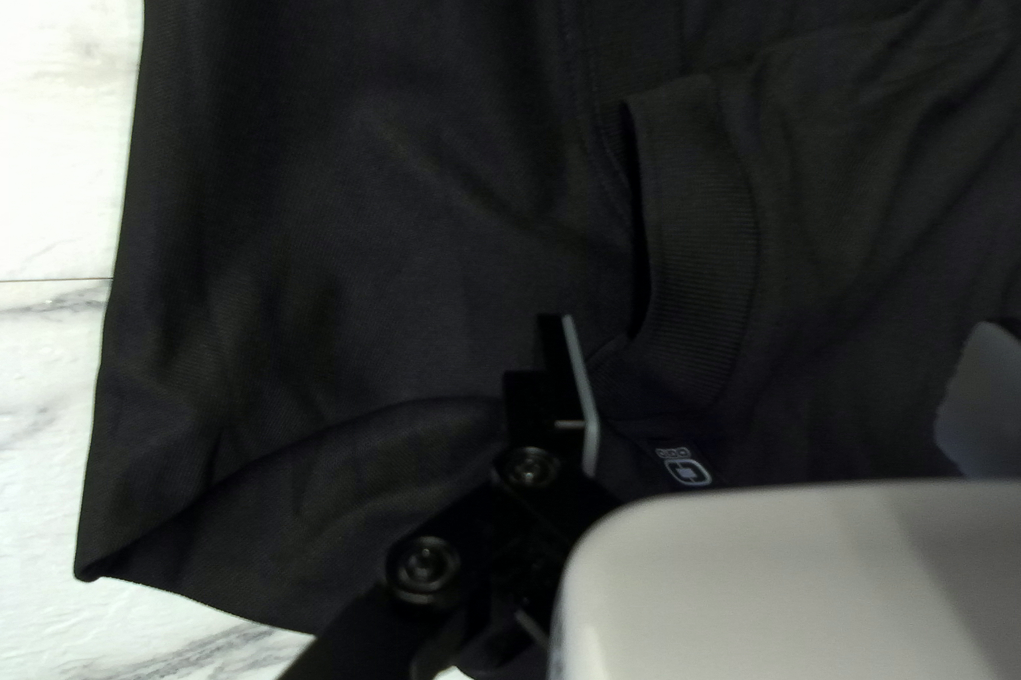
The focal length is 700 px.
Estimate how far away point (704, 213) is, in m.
0.180
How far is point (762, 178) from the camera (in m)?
0.189
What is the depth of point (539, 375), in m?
0.126
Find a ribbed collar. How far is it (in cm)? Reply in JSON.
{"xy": [710, 237], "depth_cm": 18.0}
